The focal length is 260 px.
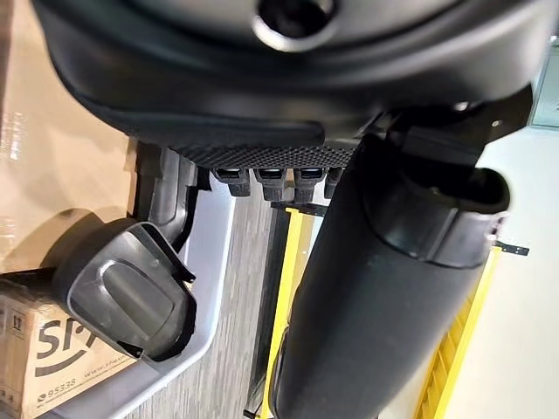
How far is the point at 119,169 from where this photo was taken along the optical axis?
0.357 m

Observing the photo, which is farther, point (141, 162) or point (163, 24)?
point (141, 162)

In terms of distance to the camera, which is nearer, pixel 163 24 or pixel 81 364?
pixel 163 24

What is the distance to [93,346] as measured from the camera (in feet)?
1.090

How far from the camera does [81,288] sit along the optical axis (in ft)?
0.975

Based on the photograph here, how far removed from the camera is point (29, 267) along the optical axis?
28.6 cm

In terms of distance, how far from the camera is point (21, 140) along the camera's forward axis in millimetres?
277

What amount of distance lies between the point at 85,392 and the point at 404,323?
0.470 metres

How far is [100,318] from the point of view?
12.48 inches

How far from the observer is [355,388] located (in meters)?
0.066

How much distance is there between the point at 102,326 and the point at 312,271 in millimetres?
361

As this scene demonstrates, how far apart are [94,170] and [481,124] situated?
0.406 m

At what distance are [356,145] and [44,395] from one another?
1.410ft

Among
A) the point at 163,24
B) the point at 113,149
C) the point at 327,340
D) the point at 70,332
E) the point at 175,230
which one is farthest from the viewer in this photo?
the point at 175,230

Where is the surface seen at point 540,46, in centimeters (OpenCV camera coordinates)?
(3.9, -2.8, 4.1)

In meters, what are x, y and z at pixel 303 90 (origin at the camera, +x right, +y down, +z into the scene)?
(0.002, -0.023, 0.047)

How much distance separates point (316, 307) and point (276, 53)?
51 millimetres

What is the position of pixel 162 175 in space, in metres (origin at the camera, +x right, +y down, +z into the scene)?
(-0.188, -0.066, 0.383)

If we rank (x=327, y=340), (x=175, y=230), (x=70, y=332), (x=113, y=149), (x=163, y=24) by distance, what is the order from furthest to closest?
(x=175, y=230), (x=113, y=149), (x=70, y=332), (x=327, y=340), (x=163, y=24)

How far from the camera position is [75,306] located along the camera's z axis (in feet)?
0.915

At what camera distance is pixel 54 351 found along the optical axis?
0.292 metres

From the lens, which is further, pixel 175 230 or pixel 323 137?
pixel 175 230

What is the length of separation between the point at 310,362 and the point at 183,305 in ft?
1.409
